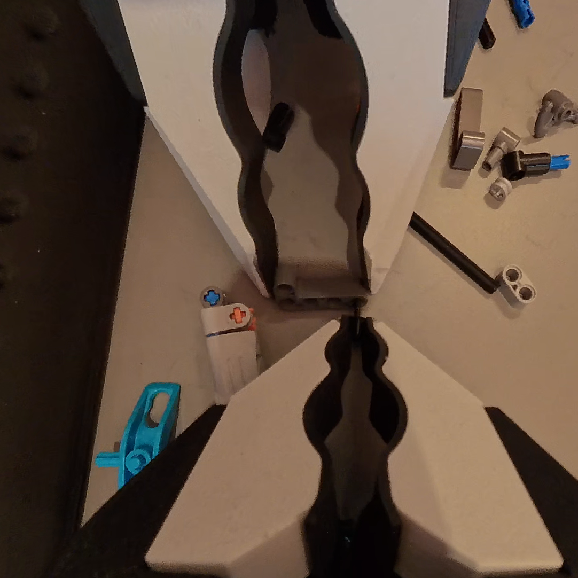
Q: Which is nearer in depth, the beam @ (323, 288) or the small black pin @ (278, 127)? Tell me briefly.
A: Should be the beam.
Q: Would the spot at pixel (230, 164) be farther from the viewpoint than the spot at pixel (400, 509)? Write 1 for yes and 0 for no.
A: 1
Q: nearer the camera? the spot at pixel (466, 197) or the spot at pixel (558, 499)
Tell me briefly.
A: The spot at pixel (558, 499), I think.
